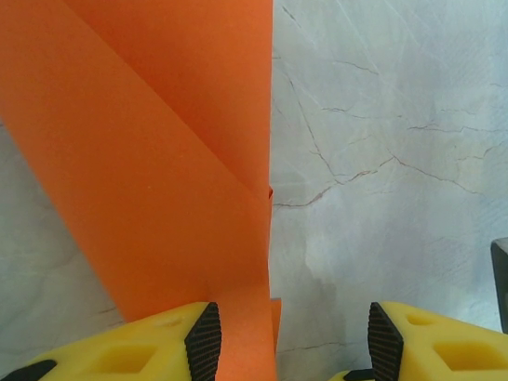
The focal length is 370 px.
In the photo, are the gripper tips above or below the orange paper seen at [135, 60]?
In the photo, the gripper tips are below the orange paper seen at [135, 60].
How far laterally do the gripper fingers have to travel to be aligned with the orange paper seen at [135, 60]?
To line the gripper up with the orange paper seen at [135, 60], it needs to move 1.4 in left.
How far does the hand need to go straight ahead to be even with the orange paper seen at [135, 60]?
Projected onto the approach axis, the distance from the fingertips to the orange paper seen at [135, 60] comes to 0.7 in.
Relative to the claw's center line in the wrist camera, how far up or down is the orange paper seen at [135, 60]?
Relative to where the jaws point in the wrist view, the orange paper seen at [135, 60] is 2.4 in up.
